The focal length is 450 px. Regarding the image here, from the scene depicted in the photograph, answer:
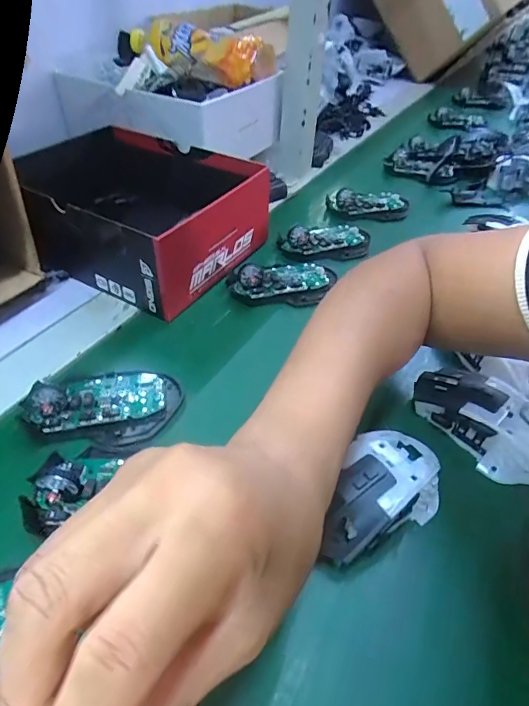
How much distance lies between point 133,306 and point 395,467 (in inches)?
11.45

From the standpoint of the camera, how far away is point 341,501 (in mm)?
276

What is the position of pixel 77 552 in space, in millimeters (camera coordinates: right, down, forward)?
(-47, 50, 113)

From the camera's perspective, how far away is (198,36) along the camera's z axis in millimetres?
583

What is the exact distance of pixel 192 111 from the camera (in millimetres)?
506

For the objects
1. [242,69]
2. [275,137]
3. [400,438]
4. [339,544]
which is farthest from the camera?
[275,137]

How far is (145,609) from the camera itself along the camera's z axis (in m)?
0.103

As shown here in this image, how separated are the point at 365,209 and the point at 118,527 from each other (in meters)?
0.562

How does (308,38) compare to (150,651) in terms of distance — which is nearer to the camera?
(150,651)

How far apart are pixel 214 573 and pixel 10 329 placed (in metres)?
0.383

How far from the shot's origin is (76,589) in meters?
0.110

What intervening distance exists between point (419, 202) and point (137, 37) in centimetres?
46.0

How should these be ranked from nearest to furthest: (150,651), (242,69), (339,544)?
(150,651)
(339,544)
(242,69)

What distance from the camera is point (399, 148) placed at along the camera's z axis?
0.734 m

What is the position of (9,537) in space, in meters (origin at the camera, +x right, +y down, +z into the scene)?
(-0.160, 0.116, 0.285)

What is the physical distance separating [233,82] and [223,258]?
260 mm

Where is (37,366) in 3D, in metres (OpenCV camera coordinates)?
(-0.194, 0.012, 0.388)

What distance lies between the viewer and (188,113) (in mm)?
508

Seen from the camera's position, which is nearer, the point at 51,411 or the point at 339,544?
the point at 339,544

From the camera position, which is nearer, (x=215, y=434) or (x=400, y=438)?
(x=400, y=438)

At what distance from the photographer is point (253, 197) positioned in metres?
0.487

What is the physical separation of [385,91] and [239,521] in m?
1.182

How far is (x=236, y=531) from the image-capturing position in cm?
12.0
